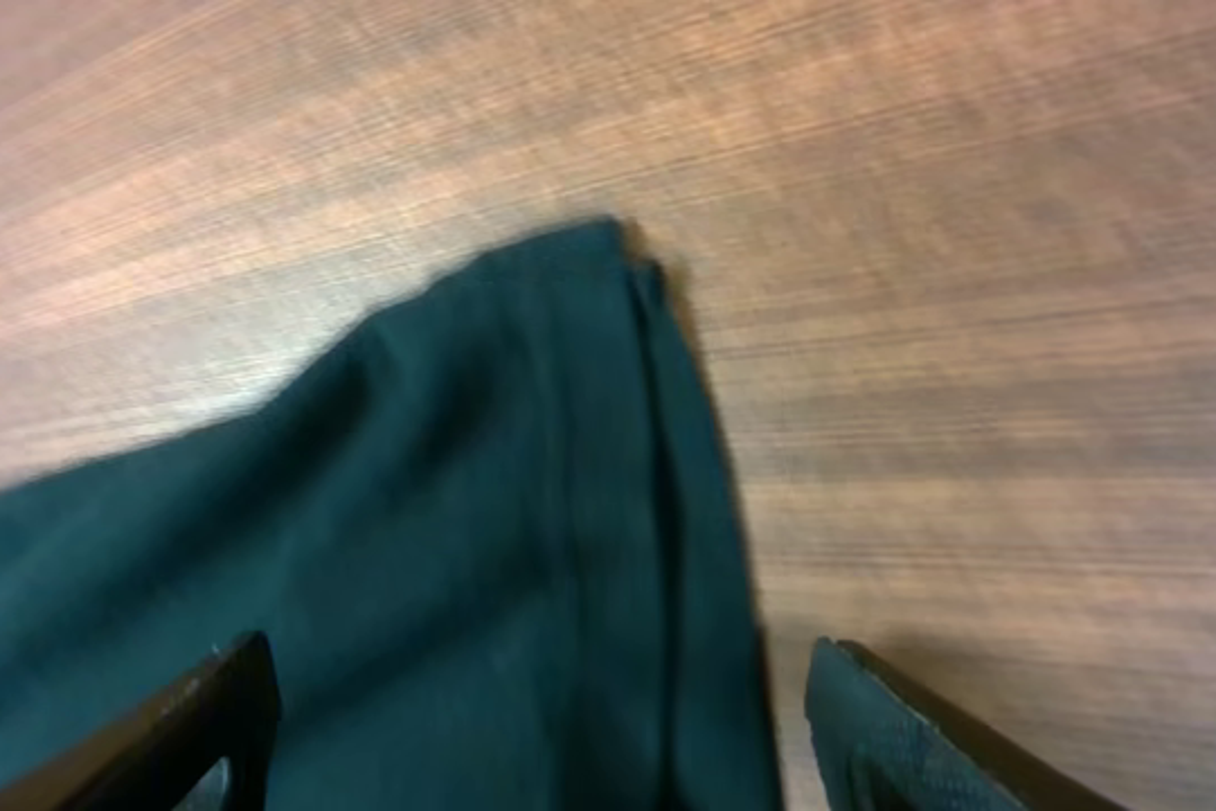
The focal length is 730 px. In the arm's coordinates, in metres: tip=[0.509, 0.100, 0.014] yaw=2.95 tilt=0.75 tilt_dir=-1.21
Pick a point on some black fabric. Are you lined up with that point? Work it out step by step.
Black fabric: at (453, 519)
Where the gripper would land, going straight down: (627, 647)
Error right in the picture: about -0.033 m
Error up in the picture: about 0.020 m
Picture right, in the arm's axes = (cos(yaw), sin(yaw)) = (cos(2.95), sin(2.95)) = (-0.982, 0.190)
Picture up, in the arm's axes = (-sin(yaw), cos(yaw)) = (-0.190, -0.982)
Move = error right * picture right + error up * picture up = -0.033 * (-0.982, 0.190) + 0.020 * (-0.190, -0.982) = (0.029, -0.026) m
New position = tip + move = (0.509, 0.100) + (0.029, -0.026) = (0.538, 0.074) m
Length of the move = sqrt(0.029^2 + (-0.026)^2) = 0.039 m
Lined up (within 0.02 m)? 0.039 >= 0.02, so no
